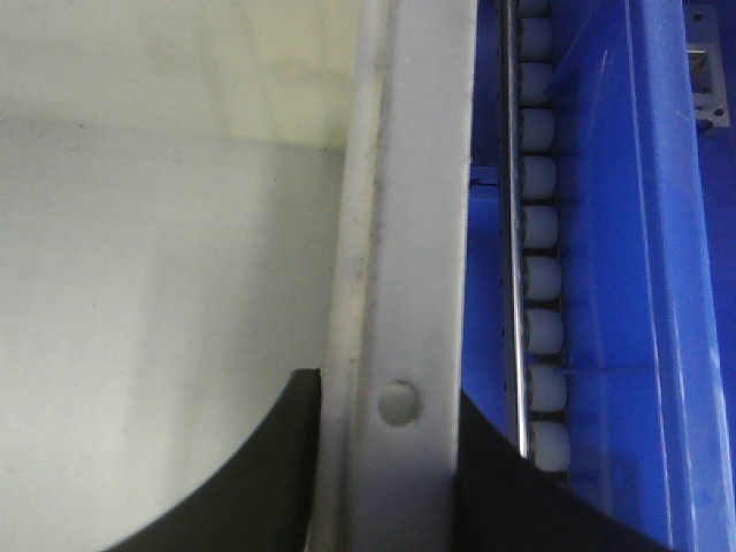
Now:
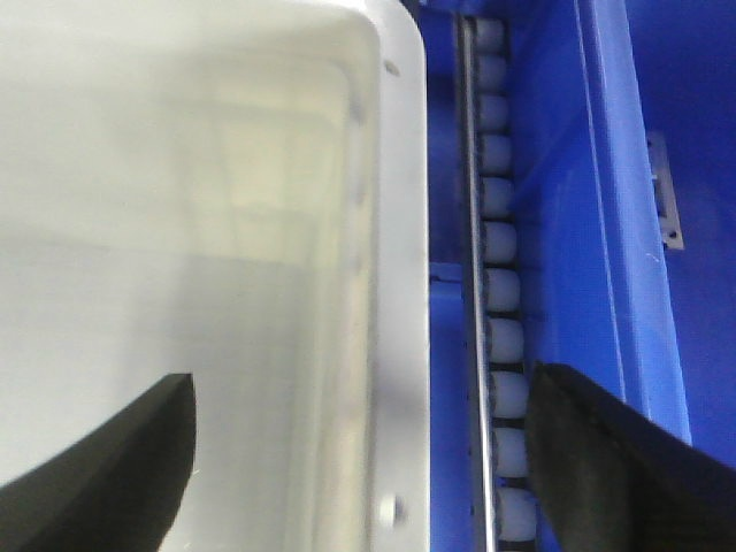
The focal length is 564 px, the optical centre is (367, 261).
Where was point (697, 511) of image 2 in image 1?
on the gripper
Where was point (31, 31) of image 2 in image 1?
out of view
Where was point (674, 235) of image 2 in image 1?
[720, 112]
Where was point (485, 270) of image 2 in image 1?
[522, 158]
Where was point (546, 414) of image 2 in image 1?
on the gripper
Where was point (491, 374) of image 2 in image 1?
[525, 258]
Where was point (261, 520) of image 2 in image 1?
hidden
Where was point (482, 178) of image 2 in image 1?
[520, 64]
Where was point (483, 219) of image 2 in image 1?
[521, 106]
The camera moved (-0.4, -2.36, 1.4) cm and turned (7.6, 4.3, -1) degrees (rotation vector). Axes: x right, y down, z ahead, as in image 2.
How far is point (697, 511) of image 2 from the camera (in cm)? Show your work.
Match in image 1: it moves with the camera, so can't triangulate
Depth ≈ 7.1 cm
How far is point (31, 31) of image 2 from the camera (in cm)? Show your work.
Match in image 1: out of view, so can't triangulate
Depth ≈ 19.1 cm
